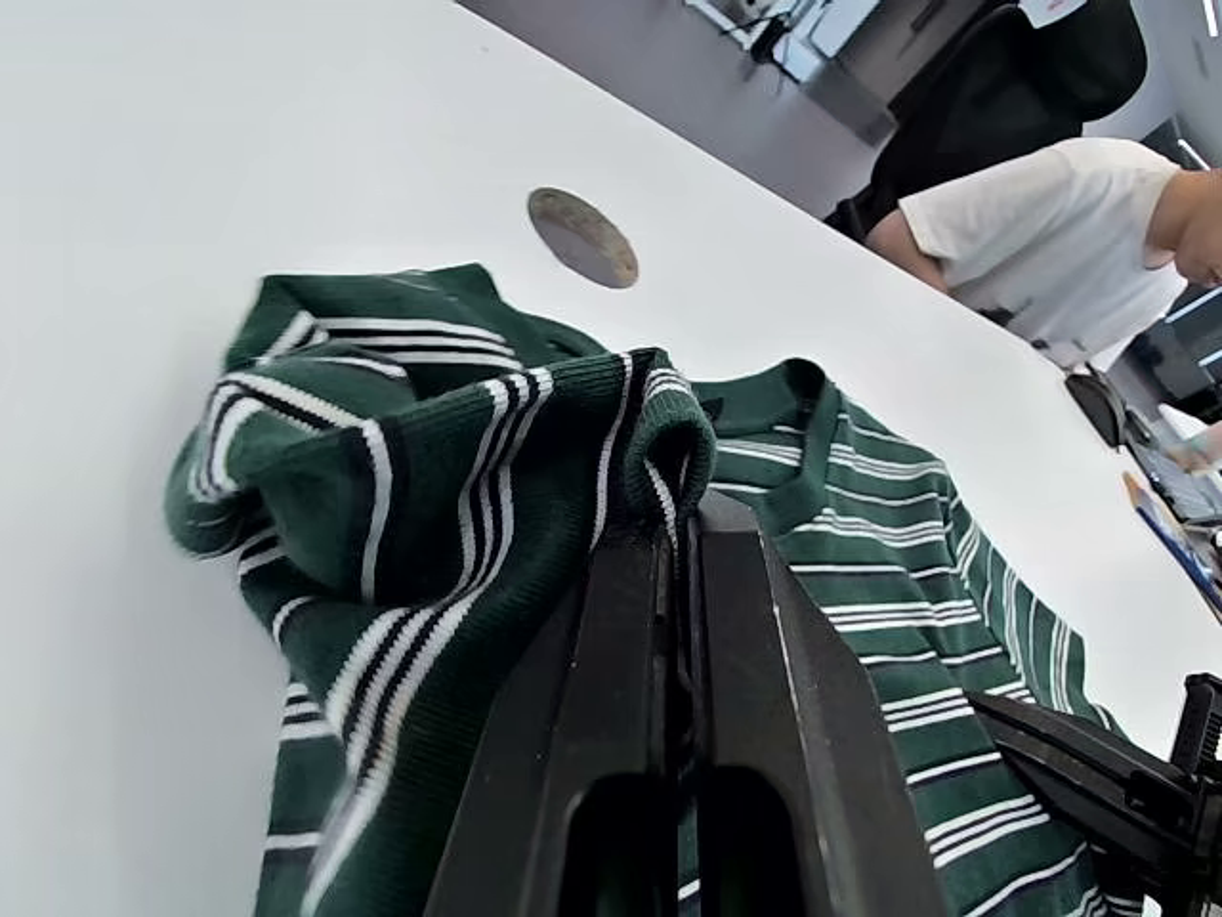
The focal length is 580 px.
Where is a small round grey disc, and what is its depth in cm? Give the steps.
Pixel: (581, 237)
Edges: (533, 190), (630, 287)
Apparent size = sqrt((630 - 533)^2 + (287 - 190)^2) = 137 px
Physical size ≈ 6.1 cm
Depth = focal length * physical size / apparent size = 580 * 6.1 / 137 = 25.8 cm
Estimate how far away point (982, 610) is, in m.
0.304
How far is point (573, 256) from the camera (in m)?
0.259
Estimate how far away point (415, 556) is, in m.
0.097
